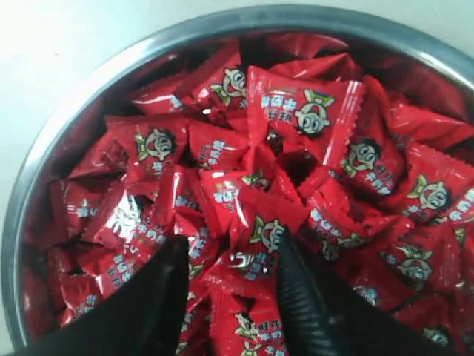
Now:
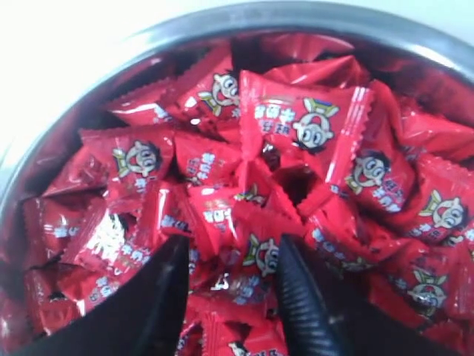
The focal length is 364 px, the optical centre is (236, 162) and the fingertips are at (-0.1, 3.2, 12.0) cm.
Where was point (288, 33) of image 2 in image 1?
[291, 32]
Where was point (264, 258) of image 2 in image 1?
[269, 236]
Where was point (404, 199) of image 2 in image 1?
[393, 183]
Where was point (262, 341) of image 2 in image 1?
[266, 313]
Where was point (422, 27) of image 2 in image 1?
[408, 30]
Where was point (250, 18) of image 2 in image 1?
[258, 19]
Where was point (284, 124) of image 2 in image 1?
[286, 112]
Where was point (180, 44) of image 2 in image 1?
[195, 42]
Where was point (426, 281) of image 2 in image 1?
[414, 256]
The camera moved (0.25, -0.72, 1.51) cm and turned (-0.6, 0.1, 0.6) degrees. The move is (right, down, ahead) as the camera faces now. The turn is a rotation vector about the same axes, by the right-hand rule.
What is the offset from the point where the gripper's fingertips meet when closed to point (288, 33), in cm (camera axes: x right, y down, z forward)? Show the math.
In image 1: (291, 32)
Lens distortion: small
With the camera's turn undone = (291, 32) rotated by (0.6, -0.1, -0.6) degrees = (289, 27)
Shift in y = 27 - 33 = -6 px, too small to triangulate
Depth ≈ 11.3 cm
Right of the camera = (x - centre x) · depth / focal length = (288 - 236) · 11.3 / 364 = 1.6 cm
Down from the camera = (y - centre y) · depth / focal length = (33 - 162) · 11.3 / 364 = -4.0 cm
From the fingertips = (right, down, depth) - fingertips = (1.6, -4.0, 11.3) - (-0.1, 3.2, 12.0) = (1.7, -7.2, -0.7) cm
Between the fingers? no
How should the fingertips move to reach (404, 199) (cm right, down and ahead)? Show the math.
In image 1: (393, 183)
Lens distortion: small
With the camera's turn undone = (393, 183) rotated by (0.6, -0.1, -0.6) degrees = (392, 178)
Shift in y = 178 - 199 = -21 px
Pixels from centre = 178 - 162 = 16 px
Depth = (focal length · move down - pixels from centre · move ahead) / shift = (364 · (-0.72) - 16 · 1.51) / (-21) = (-262.08 - 24.16) / (-21) = -286.24 / (-21) = 13.6 cm
Right of the camera = (x - centre x) · depth / focal length = (404 - 236) · 13.6 / 364 = 6.3 cm
Down from the camera = (y - centre y) · depth / focal length = (199 - 162) · 13.6 / 364 = 1.4 cm
From the fingertips = (right, down, depth) - fingertips = (6.3, 1.4, 13.6) - (-0.1, 3.2, 12.0) = (6.4, -1.8, 1.6) cm
Between the fingers? no
